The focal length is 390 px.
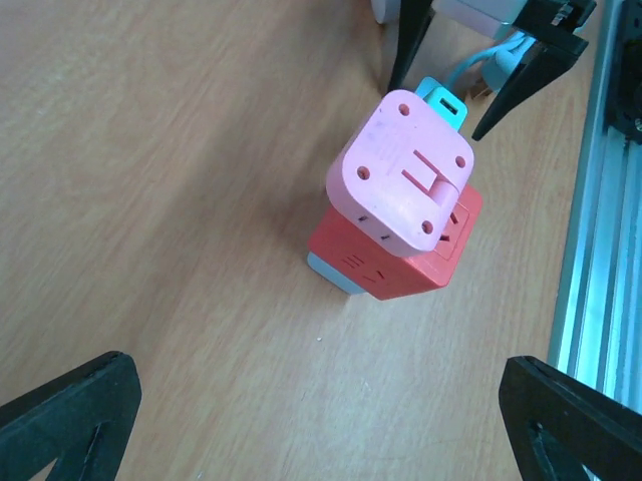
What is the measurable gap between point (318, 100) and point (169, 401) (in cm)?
22.1

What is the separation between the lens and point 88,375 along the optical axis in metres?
0.078

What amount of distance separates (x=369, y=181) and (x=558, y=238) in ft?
0.842

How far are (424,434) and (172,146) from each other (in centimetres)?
24.4

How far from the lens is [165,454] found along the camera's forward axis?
0.662ft

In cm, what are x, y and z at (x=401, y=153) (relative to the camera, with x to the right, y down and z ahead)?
(3.6, -3.6, 16.8)

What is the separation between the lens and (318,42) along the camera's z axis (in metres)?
0.304

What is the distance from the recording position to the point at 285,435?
223 millimetres

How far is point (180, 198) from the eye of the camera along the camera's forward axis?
238mm

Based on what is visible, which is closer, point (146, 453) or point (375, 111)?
point (375, 111)

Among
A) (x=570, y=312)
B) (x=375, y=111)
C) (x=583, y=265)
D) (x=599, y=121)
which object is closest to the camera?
(x=375, y=111)

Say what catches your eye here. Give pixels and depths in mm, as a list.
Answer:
- red plug (371,267): 199 mm

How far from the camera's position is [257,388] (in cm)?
22.5

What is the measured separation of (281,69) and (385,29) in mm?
110

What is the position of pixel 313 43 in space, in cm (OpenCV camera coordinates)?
(-0.3, -15.0, 30.3)

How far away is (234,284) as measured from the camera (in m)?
0.236

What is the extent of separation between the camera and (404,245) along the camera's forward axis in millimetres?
163

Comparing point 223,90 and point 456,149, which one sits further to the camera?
point 223,90
